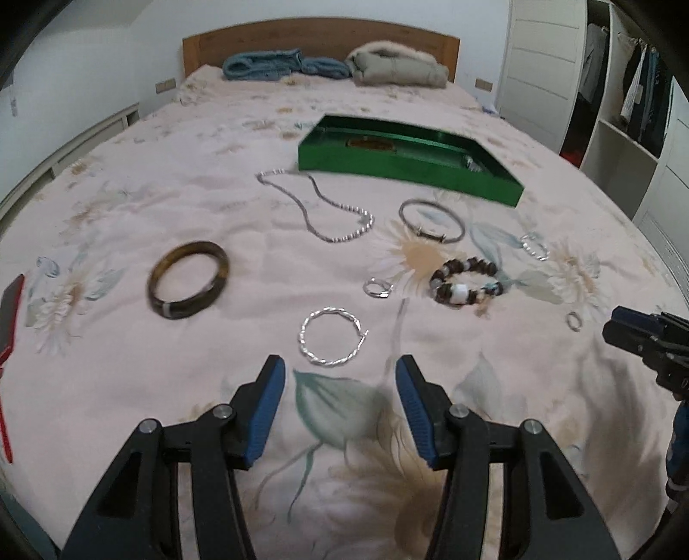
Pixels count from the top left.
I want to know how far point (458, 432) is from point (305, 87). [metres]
1.371
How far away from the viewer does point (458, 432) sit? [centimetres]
6.6
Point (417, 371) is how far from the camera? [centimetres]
9.9
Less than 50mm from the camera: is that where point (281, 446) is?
no
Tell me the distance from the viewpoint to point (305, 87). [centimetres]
97.8
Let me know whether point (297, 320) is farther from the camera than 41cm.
no
